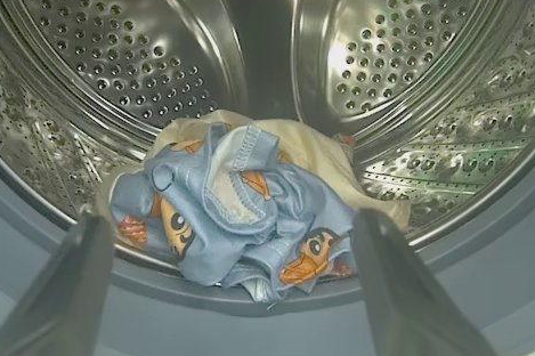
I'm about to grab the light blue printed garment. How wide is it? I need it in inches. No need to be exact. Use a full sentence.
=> Side to side, the width of the light blue printed garment is about 4 inches.
